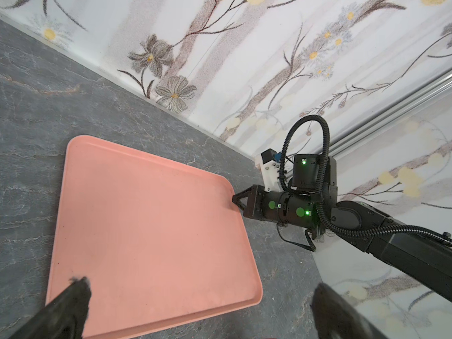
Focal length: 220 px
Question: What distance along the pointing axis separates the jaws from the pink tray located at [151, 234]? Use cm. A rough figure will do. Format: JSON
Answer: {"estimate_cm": 22}

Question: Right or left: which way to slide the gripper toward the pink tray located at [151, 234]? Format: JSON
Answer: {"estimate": "left"}

